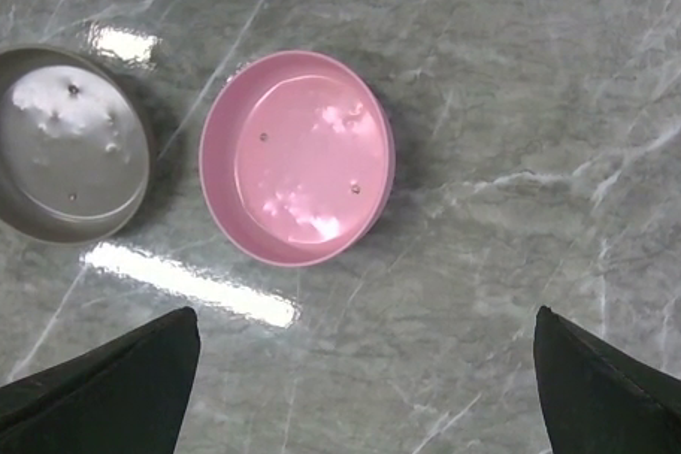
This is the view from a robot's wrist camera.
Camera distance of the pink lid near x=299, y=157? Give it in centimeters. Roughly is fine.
33 centimeters

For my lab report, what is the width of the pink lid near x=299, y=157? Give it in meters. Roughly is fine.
0.11 meters

